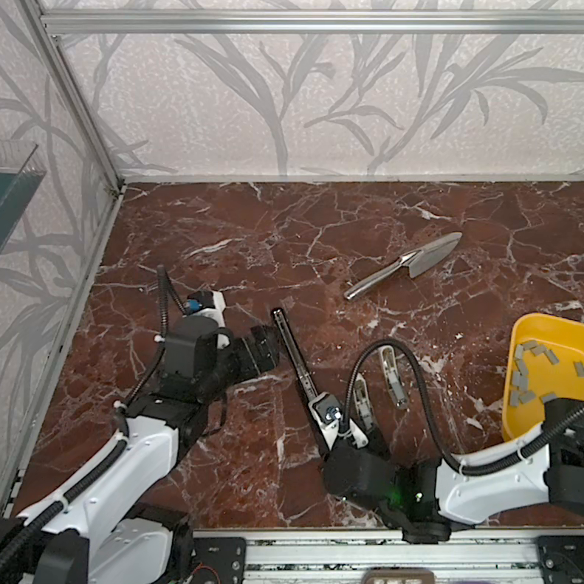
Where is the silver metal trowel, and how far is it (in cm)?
(418, 260), 108.1 cm
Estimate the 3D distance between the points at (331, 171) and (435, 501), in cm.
80.1
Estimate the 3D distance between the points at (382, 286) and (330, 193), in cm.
27.5
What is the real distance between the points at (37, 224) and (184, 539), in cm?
62.8
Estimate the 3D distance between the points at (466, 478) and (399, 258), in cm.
53.5
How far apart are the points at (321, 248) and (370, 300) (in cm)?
15.8
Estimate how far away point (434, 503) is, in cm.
60.9
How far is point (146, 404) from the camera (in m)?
0.641
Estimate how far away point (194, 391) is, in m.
0.672
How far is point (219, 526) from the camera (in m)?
0.793
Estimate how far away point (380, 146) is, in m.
1.220
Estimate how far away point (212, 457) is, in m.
0.854
